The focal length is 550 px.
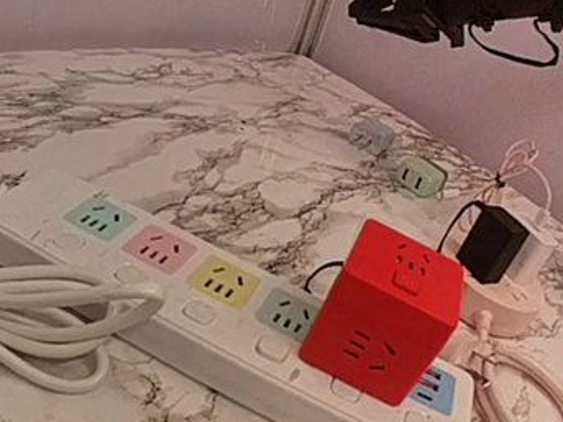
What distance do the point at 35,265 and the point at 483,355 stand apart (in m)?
0.275

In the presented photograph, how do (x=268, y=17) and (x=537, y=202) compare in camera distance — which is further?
(x=268, y=17)

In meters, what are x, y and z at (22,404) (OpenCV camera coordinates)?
(-0.119, 0.089, 0.225)

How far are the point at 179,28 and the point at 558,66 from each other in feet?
1.774

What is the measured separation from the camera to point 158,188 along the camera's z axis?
0.424m

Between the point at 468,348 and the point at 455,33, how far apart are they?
309 mm

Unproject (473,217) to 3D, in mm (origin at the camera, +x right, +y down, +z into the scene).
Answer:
(184, 4, 511)

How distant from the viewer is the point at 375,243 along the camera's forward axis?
0.889ft

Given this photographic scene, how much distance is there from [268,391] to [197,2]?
66.4 centimetres

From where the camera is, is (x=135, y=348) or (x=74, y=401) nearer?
(x=74, y=401)

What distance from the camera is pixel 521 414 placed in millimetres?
334

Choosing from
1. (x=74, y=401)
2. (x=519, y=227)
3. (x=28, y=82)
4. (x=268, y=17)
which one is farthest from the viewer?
(x=268, y=17)

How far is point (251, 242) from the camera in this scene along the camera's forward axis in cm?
40.1

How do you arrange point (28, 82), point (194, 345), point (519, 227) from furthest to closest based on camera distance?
point (28, 82)
point (519, 227)
point (194, 345)

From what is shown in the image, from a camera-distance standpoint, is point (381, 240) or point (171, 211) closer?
point (381, 240)

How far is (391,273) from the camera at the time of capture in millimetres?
252

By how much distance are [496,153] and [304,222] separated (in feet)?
1.477

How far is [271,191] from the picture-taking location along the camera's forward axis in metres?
0.478

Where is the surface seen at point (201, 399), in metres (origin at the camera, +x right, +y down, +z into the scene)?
(-0.039, 0.095, 0.265)

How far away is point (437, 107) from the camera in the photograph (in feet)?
2.725

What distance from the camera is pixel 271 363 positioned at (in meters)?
0.262

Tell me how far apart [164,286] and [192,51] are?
0.560 m

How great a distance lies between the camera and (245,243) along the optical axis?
396mm
